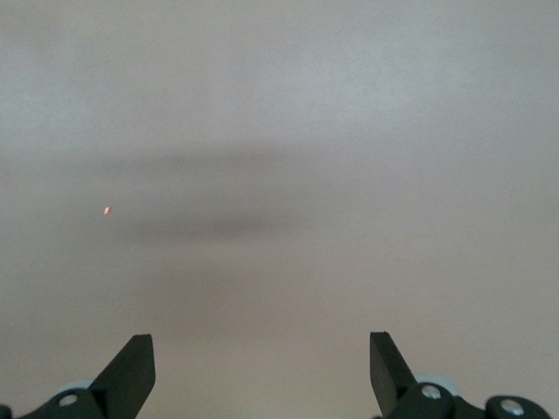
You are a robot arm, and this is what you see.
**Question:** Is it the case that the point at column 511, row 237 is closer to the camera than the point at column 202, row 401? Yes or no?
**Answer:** Yes.

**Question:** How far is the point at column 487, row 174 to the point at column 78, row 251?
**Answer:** Approximately 68.3 cm.

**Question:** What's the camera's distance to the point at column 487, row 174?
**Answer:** Approximately 56.2 cm.

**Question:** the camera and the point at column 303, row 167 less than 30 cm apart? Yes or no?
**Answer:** No.

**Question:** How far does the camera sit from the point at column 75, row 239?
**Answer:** Approximately 62.9 cm.

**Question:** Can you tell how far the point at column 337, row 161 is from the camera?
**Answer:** Approximately 57.1 cm.

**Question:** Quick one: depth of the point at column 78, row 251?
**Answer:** Approximately 63.4 cm.

